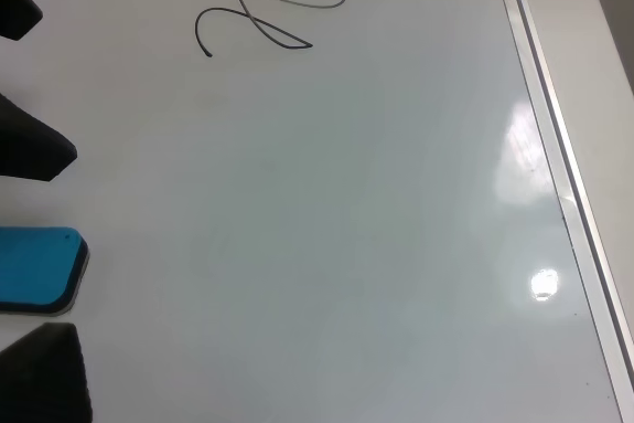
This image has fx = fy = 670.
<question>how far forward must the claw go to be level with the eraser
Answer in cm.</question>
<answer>27.4</answer>
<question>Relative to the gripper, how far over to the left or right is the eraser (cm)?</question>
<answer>18.7 left</answer>
